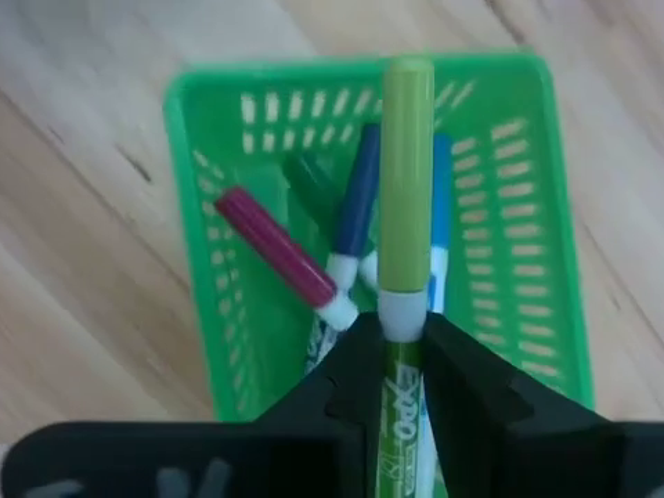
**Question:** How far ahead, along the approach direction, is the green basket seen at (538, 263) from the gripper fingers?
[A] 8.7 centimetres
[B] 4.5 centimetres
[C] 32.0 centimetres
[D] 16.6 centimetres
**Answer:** [B] 4.5 centimetres

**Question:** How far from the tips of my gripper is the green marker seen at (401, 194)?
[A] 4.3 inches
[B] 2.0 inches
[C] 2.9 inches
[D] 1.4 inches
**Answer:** [D] 1.4 inches

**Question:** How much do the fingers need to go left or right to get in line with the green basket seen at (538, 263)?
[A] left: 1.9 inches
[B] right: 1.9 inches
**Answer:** [B] right: 1.9 inches

